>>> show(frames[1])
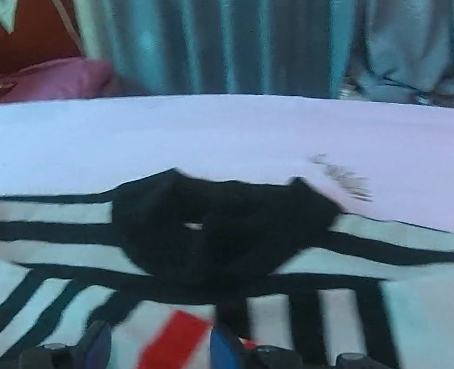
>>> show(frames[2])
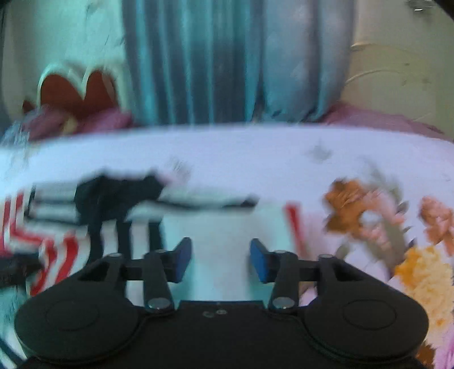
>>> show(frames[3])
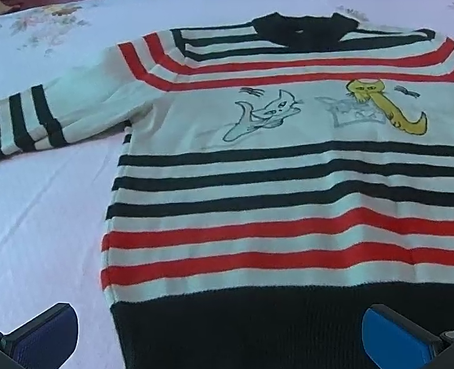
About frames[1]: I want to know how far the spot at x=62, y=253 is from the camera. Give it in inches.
9.5 inches
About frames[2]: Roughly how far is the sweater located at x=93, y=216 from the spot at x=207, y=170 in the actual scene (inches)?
6.7 inches
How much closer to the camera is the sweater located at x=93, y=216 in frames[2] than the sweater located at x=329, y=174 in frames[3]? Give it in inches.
6.4 inches
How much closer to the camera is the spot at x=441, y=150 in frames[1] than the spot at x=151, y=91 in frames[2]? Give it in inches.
37.6 inches
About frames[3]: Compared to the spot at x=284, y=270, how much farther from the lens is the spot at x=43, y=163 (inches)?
4.8 inches
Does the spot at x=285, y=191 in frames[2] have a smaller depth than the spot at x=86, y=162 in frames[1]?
yes
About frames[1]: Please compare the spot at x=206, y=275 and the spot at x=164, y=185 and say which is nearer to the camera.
the spot at x=206, y=275
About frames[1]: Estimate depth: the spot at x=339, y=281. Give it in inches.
8.2 inches
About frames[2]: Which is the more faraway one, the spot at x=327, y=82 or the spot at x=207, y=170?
the spot at x=327, y=82
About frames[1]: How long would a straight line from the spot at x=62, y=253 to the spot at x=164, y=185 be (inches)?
3.5 inches
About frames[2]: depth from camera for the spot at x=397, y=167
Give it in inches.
11.1 inches
